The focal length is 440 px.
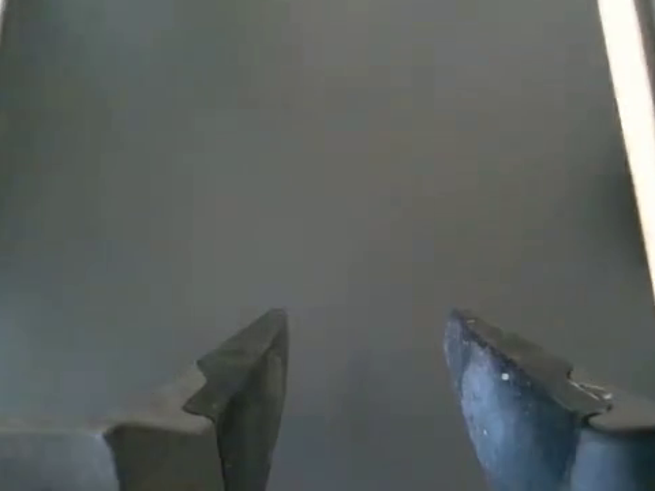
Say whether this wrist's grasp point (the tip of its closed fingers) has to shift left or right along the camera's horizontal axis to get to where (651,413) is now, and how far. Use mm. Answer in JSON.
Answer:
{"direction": "right", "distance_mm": 33}

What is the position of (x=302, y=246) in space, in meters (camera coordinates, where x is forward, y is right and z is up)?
(0.179, -0.010, 0.000)

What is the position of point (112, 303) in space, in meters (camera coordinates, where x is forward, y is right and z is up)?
(0.158, -0.077, -0.021)

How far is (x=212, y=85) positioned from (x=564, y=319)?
0.19m

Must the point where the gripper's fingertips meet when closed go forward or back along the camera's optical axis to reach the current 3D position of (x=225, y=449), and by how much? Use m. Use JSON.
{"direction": "back", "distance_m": 0.048}

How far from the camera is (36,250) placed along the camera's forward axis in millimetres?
159

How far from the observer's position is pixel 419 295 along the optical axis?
0.597 feet

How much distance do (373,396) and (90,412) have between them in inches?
3.87

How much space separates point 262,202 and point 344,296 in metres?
0.05

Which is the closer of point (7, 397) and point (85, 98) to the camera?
point (7, 397)

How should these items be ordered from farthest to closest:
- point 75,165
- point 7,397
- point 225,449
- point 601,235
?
point 601,235 > point 75,165 > point 7,397 > point 225,449

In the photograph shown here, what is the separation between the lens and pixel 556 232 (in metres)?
0.21

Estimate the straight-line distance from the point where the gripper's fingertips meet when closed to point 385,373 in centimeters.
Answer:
6.6

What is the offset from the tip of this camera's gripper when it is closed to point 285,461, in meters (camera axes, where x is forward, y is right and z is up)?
(0.044, -0.025, -0.055)

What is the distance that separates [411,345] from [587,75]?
182 mm

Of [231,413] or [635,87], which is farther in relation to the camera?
[635,87]

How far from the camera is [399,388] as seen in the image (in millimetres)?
167

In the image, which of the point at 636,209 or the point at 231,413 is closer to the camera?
the point at 231,413

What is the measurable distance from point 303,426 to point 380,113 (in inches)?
5.56

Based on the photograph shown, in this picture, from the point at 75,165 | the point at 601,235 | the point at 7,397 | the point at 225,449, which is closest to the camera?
the point at 225,449

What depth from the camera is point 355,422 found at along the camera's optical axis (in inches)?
6.32

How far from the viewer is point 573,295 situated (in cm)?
19.7

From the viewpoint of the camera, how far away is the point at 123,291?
159mm

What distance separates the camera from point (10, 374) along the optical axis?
14.6 centimetres

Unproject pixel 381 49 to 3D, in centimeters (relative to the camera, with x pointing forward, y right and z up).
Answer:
(22.1, 2.7, 9.8)

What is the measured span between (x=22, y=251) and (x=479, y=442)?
0.16 m

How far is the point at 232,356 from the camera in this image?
7.8 centimetres
